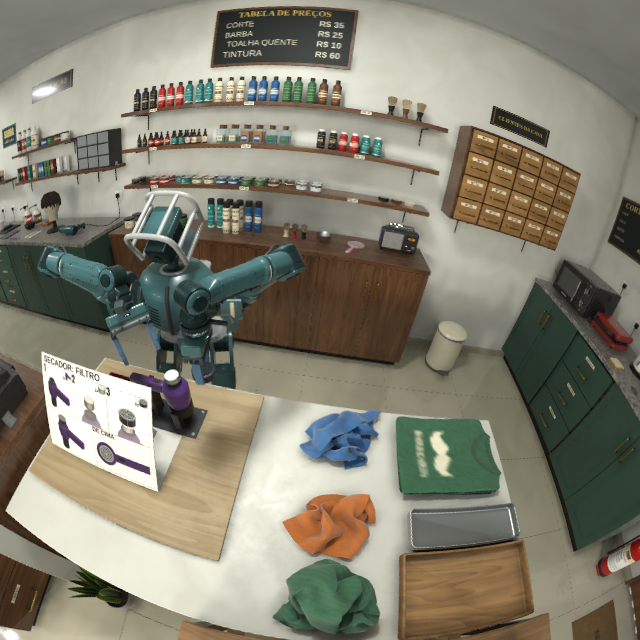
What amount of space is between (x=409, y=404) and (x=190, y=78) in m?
2.802

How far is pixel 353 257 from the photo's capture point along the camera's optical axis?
1.785m

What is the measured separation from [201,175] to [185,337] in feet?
5.658

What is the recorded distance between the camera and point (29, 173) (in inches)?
68.54

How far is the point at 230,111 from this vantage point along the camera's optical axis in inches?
64.65

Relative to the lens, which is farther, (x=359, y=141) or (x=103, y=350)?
(x=103, y=350)

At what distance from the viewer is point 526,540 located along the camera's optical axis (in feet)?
3.784

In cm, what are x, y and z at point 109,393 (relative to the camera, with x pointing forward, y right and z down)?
(59.8, -51.4, 17.9)

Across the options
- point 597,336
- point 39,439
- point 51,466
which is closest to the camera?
point 51,466

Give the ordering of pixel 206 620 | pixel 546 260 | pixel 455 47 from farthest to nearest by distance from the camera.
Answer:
1. pixel 546 260
2. pixel 455 47
3. pixel 206 620

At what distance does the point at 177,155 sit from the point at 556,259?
10.254 ft

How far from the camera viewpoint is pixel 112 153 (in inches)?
66.55

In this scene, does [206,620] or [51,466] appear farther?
[51,466]

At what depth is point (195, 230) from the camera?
91.0 cm

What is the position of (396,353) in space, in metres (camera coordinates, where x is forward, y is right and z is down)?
(2.185, 0.568, 0.249)

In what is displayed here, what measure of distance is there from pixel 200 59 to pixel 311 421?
2299mm

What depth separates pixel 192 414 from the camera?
2.773 feet

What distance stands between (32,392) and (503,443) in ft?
8.609

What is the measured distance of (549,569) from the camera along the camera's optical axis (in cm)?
96.0

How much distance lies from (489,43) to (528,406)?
2.750 m

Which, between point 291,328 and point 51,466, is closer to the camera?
point 51,466

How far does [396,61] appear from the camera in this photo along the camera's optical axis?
136.2cm

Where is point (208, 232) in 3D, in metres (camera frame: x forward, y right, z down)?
(1.900, -0.758, -0.595)
